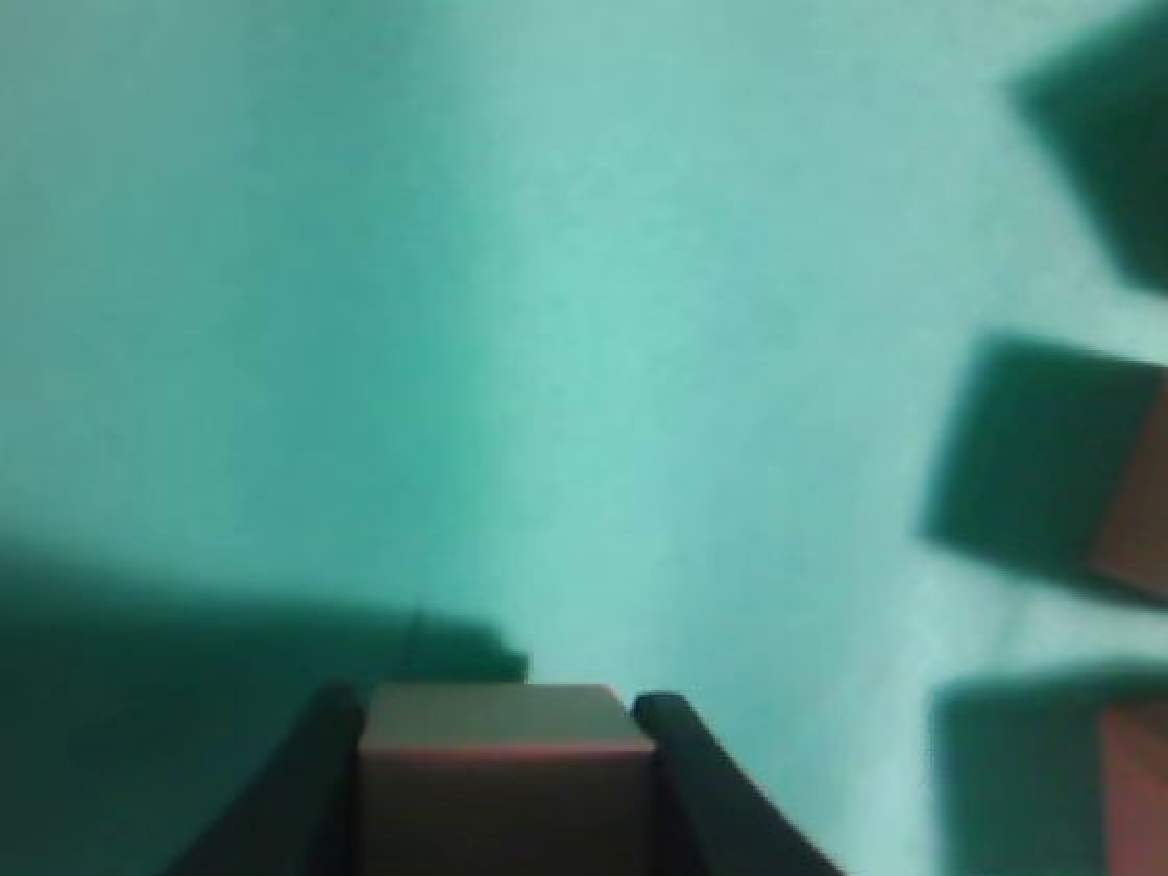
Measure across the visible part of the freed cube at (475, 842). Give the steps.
Actual span ≈ 2.8 cm
Endpoints: (361, 842), (647, 842)
Apparent span = 647 − 361 = 286 px
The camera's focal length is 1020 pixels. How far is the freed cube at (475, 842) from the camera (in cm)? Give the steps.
Distance = focal length × actual span ÷ apparent span = 1020 × 2.8 ÷ 286 = 10.0 cm
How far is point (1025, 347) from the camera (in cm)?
15.0
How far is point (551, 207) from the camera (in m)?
0.148
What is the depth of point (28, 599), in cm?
14.9
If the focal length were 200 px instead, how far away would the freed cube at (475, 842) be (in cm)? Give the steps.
Distance = focal length × actual span ÷ apparent span = 200 × 2.8 ÷ 286 = 2.0 cm
